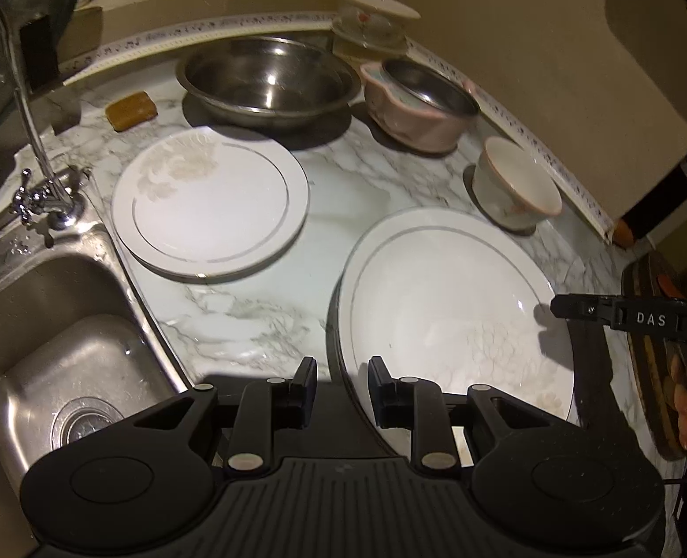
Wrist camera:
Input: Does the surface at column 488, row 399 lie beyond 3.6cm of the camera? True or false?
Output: True.
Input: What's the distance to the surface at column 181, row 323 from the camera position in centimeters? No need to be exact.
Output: Approx. 19cm.
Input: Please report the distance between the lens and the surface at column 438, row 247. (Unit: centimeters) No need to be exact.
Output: Approx. 25cm.
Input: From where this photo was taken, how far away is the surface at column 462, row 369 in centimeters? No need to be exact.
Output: Approx. 22cm.
